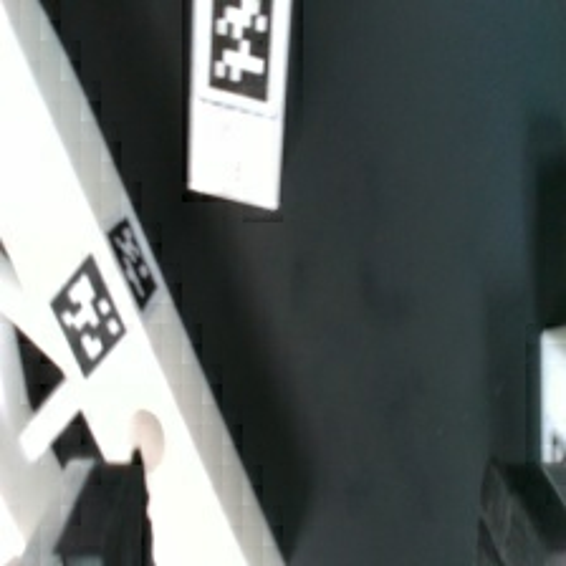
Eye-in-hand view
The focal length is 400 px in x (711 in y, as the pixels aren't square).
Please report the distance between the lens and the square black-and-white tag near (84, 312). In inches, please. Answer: 5.6 inches.
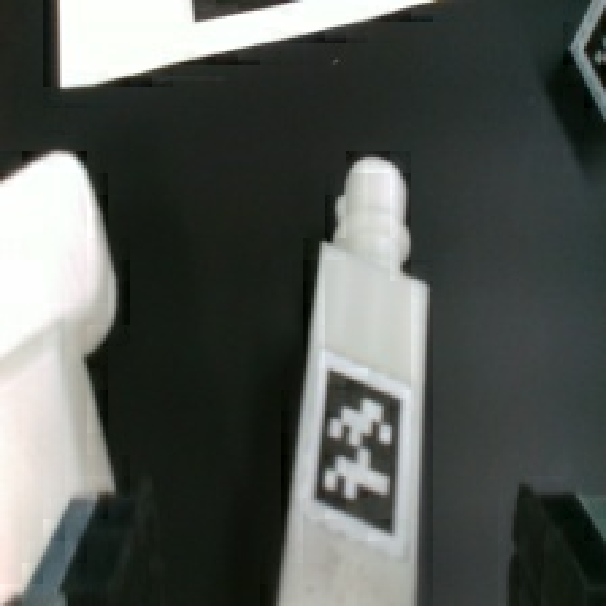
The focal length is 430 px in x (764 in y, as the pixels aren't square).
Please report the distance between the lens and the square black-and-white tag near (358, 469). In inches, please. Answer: 4.1 inches.
